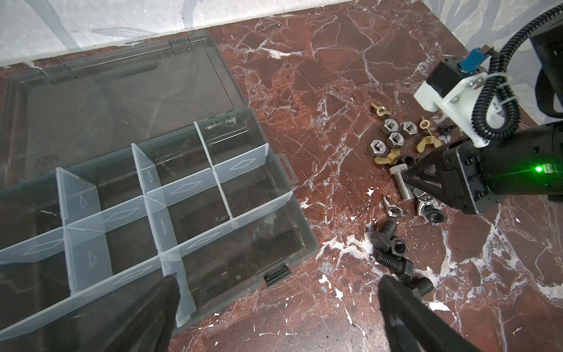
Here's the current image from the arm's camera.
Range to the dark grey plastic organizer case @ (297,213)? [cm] approximately 24.0 cm
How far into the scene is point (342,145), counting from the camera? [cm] approximately 32.7 cm
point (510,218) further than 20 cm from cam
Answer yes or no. yes
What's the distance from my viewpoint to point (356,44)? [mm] approximately 417 mm
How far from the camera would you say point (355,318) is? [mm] approximately 241 mm
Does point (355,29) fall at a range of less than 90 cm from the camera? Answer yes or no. yes
